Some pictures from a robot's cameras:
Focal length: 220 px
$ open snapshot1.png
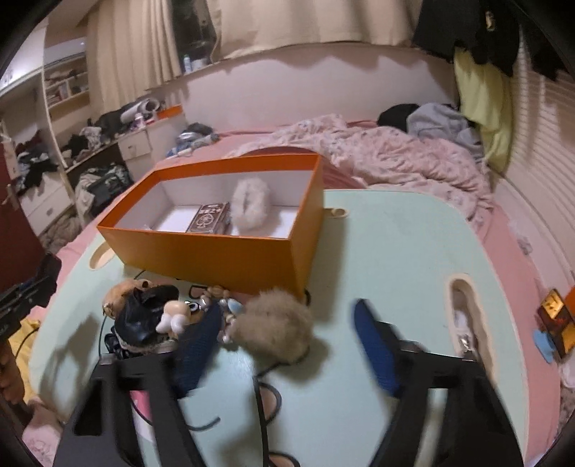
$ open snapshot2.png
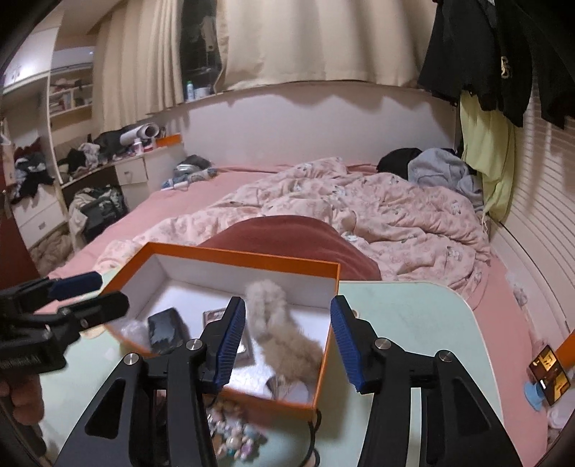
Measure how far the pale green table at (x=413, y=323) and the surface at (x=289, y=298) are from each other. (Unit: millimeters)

141

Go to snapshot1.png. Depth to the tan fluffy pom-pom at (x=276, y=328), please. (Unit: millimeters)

113

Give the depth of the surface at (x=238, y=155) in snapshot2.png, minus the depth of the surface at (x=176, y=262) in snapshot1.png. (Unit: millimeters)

1218

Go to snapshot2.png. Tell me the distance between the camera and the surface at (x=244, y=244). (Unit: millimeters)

327

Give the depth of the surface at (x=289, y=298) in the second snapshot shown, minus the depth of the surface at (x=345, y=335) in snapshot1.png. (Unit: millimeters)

87

